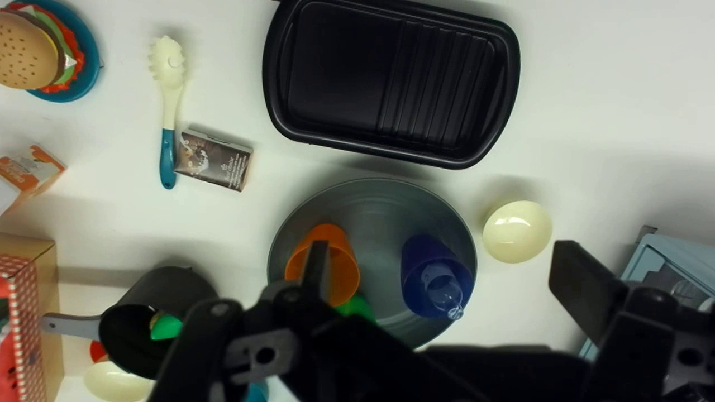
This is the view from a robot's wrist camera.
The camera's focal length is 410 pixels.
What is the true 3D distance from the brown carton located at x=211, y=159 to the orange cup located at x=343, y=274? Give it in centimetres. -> Just about 19.0 centimetres.
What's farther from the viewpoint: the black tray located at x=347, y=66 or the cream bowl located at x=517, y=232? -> Probably the cream bowl.
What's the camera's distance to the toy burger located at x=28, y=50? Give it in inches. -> The depth is 13.7 inches.
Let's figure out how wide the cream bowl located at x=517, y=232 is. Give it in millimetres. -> roughly 82 millimetres
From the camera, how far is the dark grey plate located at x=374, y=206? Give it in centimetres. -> It's roughly 48.7 centimetres from the lens.
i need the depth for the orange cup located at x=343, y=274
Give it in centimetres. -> Its depth is about 45.2 centimetres.
